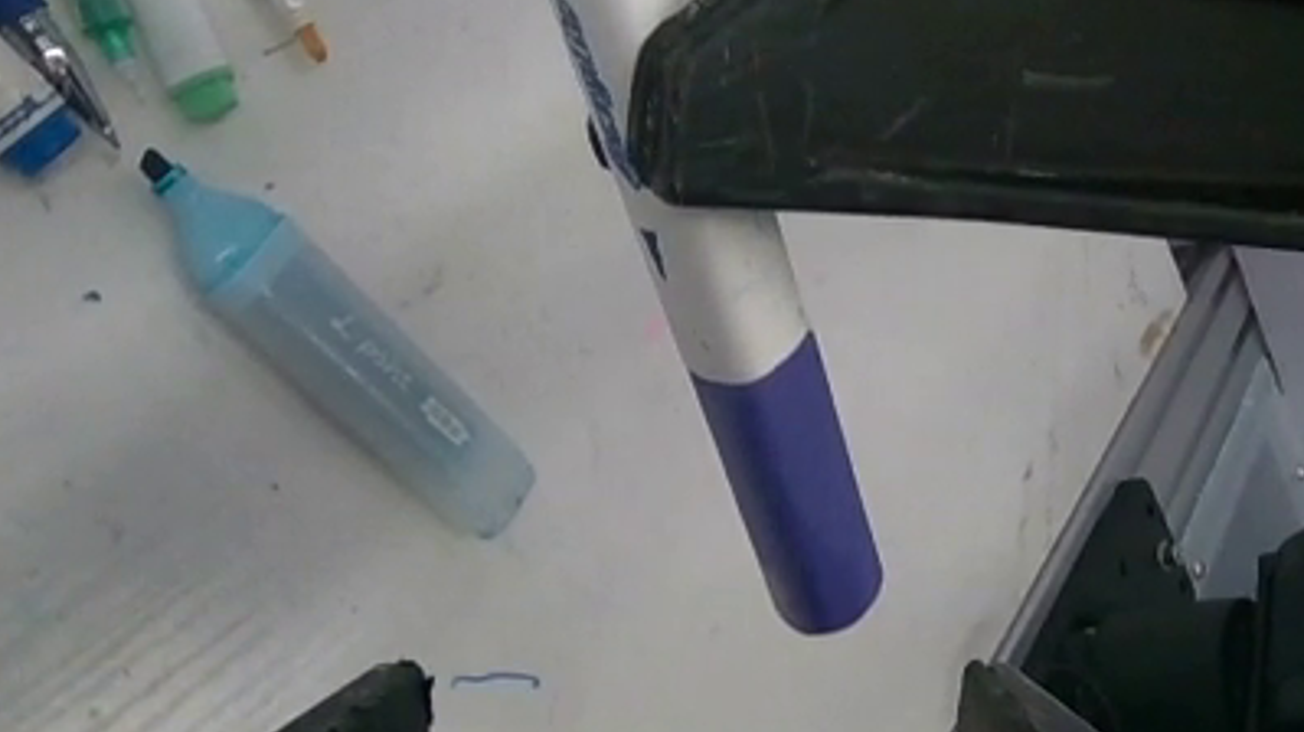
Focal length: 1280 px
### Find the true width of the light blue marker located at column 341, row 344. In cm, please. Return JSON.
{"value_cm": 2}

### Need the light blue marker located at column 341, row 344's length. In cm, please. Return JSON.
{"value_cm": 10}

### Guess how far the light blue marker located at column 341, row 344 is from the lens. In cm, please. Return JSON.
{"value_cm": 25}

